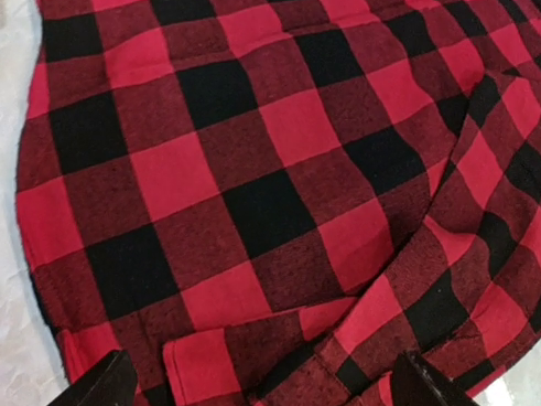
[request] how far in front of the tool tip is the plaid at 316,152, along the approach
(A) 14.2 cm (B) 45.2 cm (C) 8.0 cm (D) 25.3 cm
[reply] A
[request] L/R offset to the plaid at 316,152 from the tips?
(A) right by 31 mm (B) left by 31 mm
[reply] A
